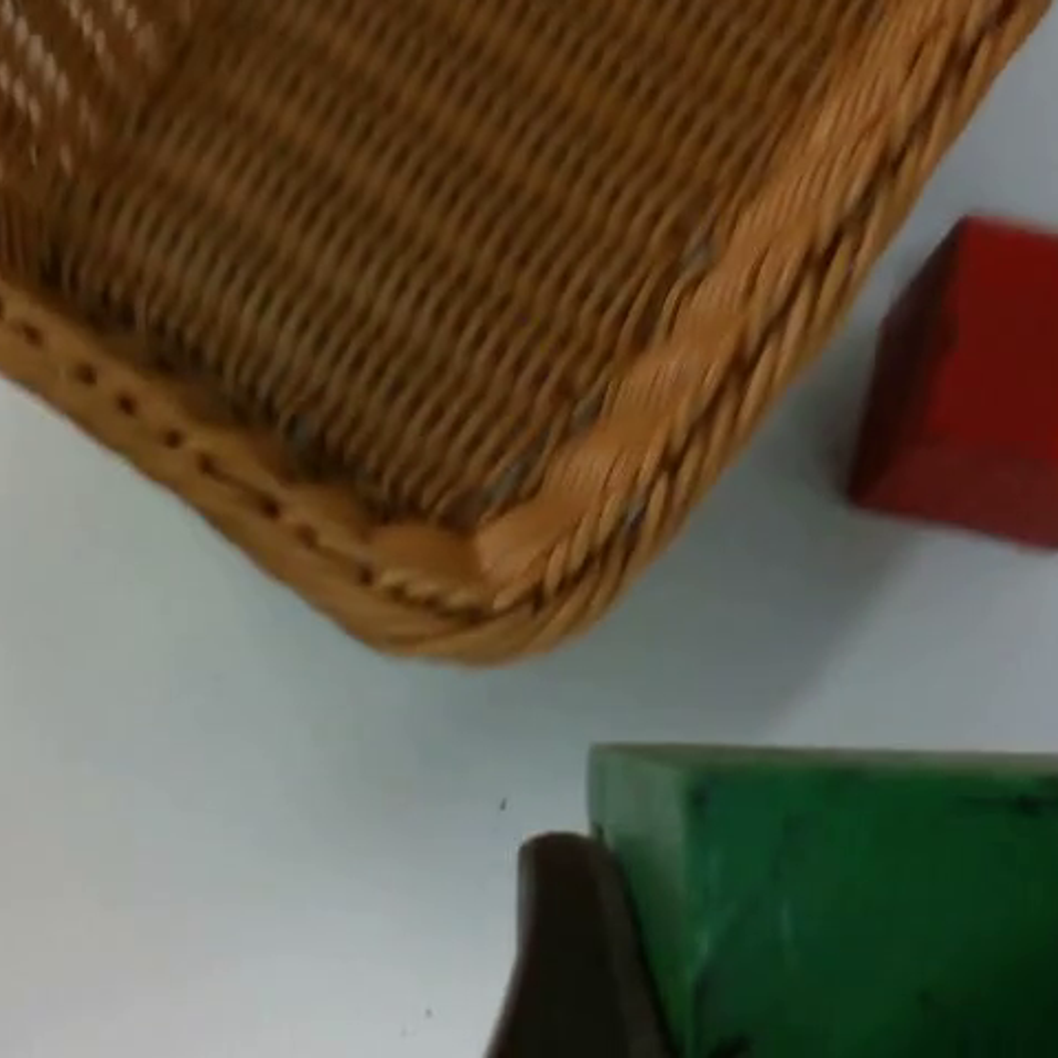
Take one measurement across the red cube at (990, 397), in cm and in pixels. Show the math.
True span ≈ 6.7 cm
Edge pixels: (962, 526), (1029, 225)
Span in pixels = √((1029 − 962)² + (526 − 225)²) = 308 px
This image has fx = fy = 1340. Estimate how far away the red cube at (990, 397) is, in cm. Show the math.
Distance = focal length × true span / span in pixels = 1340 × 6.7 / 308 = 29.1 cm
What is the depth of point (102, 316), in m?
0.32
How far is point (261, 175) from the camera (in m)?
0.32
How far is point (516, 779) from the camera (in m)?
0.30
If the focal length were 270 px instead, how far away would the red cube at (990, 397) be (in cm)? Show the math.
Distance = focal length × true span / span in pixels = 270 × 6.7 / 308 = 5.9 cm
